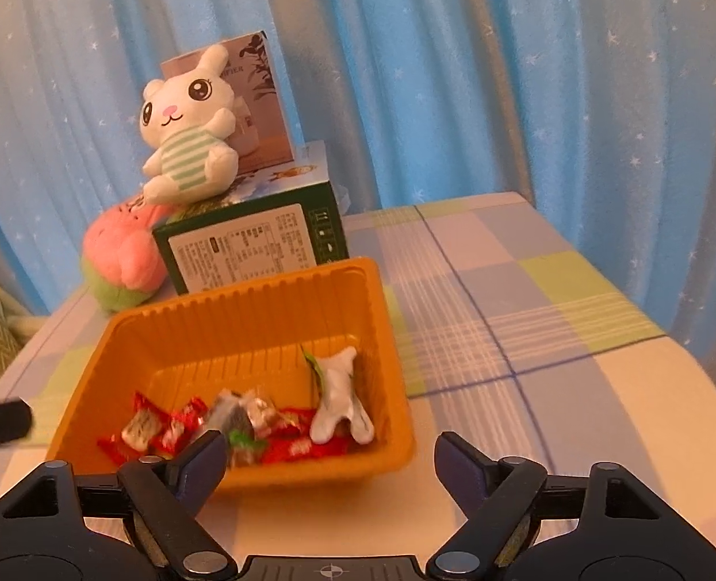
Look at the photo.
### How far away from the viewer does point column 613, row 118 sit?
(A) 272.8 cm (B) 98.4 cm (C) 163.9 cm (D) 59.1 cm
D

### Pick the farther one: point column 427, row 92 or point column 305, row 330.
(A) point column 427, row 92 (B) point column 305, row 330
A

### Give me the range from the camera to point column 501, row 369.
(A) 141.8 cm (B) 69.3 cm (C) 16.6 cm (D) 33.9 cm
D

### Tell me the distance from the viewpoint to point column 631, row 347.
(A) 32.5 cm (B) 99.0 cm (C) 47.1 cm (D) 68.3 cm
A

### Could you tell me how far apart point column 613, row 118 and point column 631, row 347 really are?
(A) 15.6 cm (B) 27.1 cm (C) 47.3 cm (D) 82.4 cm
C

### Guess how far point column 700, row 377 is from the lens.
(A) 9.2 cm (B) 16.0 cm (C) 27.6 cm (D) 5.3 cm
C

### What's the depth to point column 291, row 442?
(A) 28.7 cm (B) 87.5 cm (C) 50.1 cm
A

